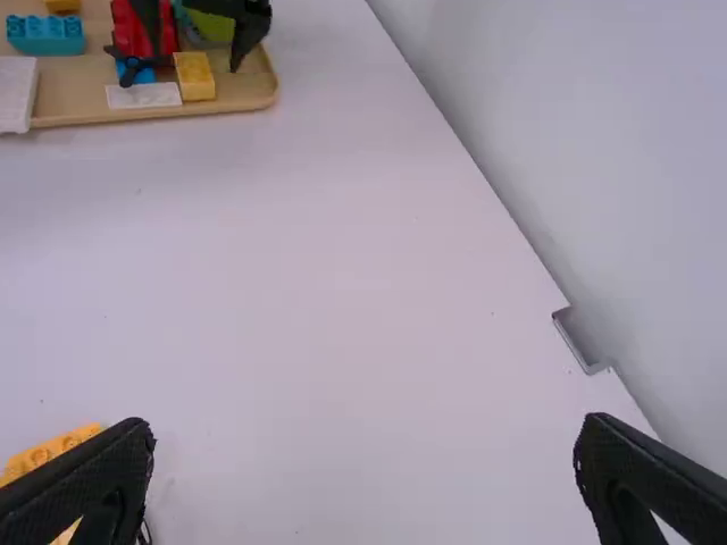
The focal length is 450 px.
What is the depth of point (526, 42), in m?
0.435
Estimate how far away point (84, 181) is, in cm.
37.9
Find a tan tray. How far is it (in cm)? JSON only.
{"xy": [72, 82], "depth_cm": 42.4}
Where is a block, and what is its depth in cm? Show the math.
Pixel: (195, 76)
Edge pixels: (179, 79), (211, 72)
Span in pixels = √((211 − 179)² + (79 − 72)²) = 33 px
Actual span ≈ 3.2 cm
Depth = focal length × actual span / span in pixels = 450 × 3.2 / 33 = 43.6 cm
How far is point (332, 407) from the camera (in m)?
0.333
